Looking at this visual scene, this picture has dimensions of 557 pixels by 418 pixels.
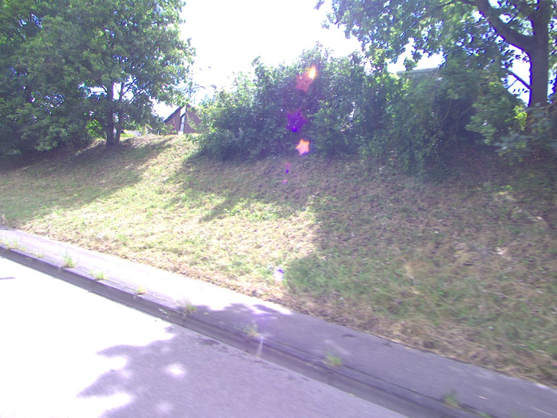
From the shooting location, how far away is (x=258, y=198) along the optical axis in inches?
406

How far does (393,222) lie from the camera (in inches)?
302

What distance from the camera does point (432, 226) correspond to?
7.29m

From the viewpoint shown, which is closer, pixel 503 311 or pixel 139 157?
pixel 503 311

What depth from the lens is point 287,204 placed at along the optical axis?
947 centimetres

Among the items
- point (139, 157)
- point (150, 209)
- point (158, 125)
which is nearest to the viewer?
point (150, 209)

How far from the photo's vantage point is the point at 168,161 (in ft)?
52.4

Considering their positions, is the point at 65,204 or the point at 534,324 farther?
the point at 65,204

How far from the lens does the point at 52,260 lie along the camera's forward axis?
6.39 m

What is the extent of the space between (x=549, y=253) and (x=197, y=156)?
13.1m

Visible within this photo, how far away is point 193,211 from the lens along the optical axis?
9.96 meters

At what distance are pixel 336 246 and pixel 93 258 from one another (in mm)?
5071

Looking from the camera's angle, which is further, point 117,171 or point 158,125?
point 158,125

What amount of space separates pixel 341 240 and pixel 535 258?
10.9 ft

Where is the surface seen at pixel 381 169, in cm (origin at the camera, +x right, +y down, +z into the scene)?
(315, -117, 1057)

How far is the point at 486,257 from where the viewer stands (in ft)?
19.5

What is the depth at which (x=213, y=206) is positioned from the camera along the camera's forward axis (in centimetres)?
1014

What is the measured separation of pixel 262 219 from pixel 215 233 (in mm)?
1314

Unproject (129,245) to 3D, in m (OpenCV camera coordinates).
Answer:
(-3.48, 0.83, 7.97)

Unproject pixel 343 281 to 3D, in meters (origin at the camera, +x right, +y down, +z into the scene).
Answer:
(1.09, 1.17, 5.71)

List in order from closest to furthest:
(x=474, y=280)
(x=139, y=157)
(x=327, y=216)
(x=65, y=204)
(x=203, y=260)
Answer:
(x=474, y=280) < (x=203, y=260) < (x=327, y=216) < (x=65, y=204) < (x=139, y=157)

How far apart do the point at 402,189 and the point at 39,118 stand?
685 inches

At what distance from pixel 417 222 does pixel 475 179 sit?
2.62m
